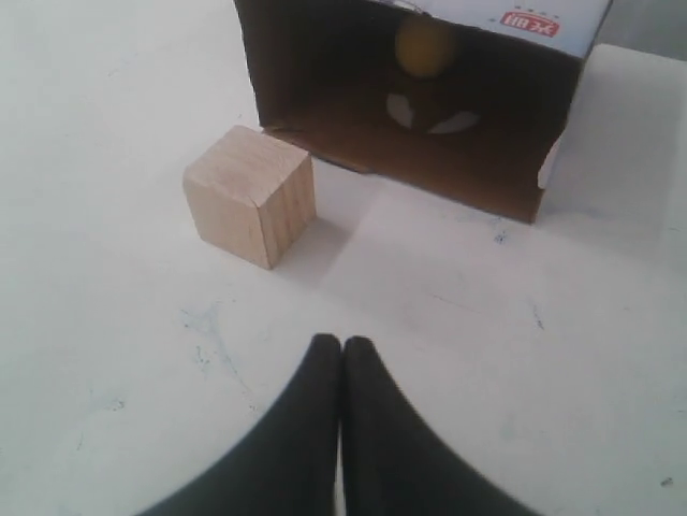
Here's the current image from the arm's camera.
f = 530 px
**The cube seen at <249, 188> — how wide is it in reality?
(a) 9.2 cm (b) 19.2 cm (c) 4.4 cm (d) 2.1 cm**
a

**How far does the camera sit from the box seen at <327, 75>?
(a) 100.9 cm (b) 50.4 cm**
b

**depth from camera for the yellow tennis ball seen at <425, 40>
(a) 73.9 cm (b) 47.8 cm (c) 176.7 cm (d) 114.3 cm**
b

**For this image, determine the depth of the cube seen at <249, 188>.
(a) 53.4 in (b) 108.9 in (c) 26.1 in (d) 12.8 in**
d

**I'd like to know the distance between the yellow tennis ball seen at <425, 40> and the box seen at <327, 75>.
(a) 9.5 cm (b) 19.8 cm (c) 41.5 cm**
a

